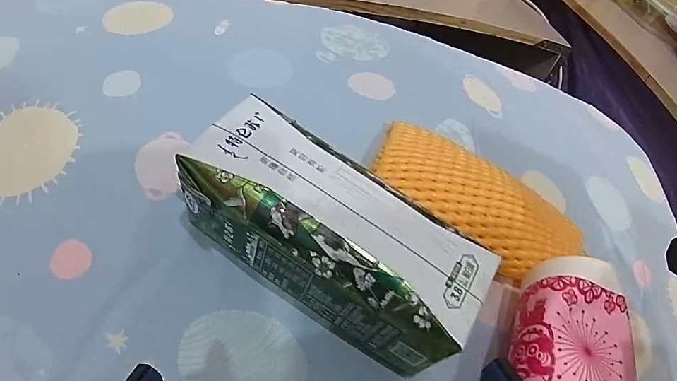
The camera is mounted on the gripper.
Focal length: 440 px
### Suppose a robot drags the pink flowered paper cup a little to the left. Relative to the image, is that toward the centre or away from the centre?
Toward the centre.

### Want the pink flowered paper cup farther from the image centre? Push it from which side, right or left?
Left.

